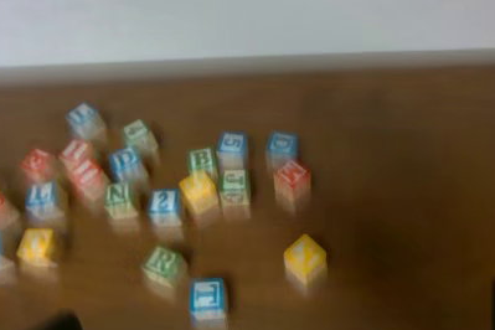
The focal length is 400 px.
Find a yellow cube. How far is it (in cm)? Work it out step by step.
Position in the image: (303, 256)
Opposite edges: (292, 274), (319, 247)
Size in pixels = √((319 − 292)² + (274 − 247)²) = 38 px
Physical size ≈ 3.7 cm
Depth = focal length × physical size / size in pixels = 400 × 3.7 / 38 = 38.9 cm
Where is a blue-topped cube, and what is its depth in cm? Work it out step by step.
Position in the image: (206, 293)
Opposite edges: (190, 300), (226, 300)
Size in pixels = 226 − 190 = 36 px
Physical size ≈ 3.3 cm
Depth = focal length × physical size / size in pixels = 400 × 3.3 / 36 = 36.7 cm
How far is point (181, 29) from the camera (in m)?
0.54
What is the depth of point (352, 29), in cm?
53.5
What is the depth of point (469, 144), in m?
0.47
